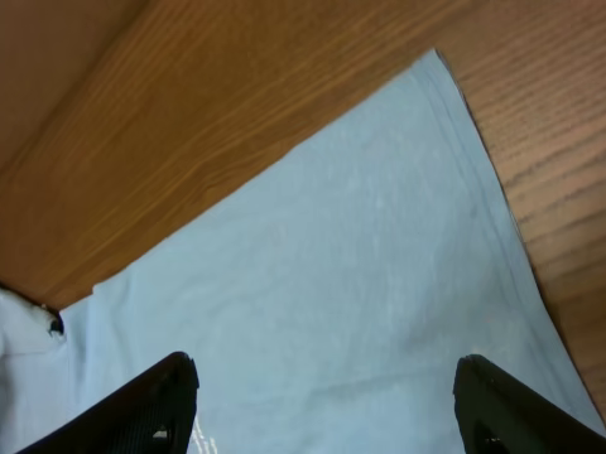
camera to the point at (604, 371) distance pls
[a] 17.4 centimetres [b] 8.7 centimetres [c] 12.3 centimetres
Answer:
a
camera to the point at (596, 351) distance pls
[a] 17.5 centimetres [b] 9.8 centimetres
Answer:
a
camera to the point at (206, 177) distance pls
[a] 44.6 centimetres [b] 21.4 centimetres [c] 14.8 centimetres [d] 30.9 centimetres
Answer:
d
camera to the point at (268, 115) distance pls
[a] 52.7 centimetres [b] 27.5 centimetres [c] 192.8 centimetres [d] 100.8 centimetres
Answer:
b
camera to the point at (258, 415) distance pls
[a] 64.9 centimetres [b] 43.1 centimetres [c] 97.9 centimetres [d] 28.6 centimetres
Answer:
d
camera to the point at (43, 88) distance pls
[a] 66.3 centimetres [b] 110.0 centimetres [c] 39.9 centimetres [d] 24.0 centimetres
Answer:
c
